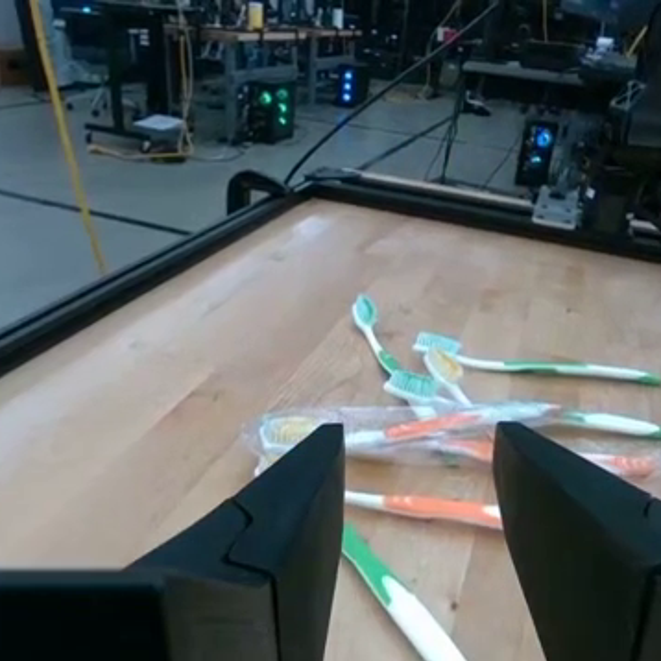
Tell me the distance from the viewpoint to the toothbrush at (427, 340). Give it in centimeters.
43.3 cm
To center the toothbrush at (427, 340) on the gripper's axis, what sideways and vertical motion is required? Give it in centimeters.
3.7 cm to the right / 9.3 cm down
